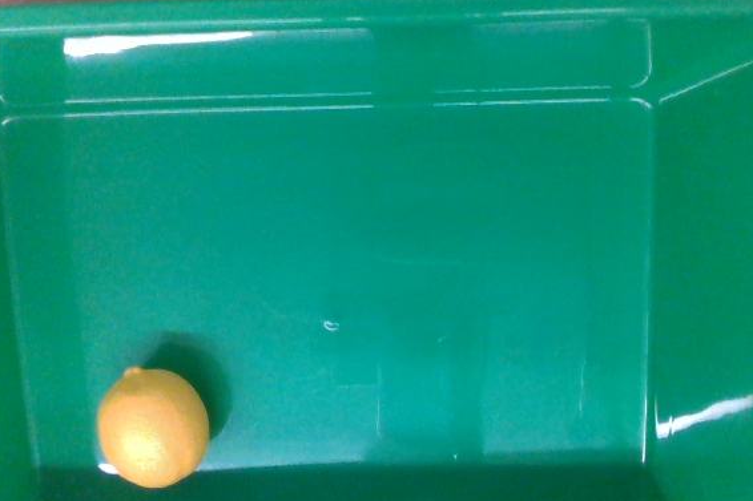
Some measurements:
Looking at the picture, what's the actual width of the lemon? No need to be exact.
~57 mm
What distance is there between the green plastic bin located at [712, 221] and the lemon located at [152, 429]? No need to be exact.
~283 mm
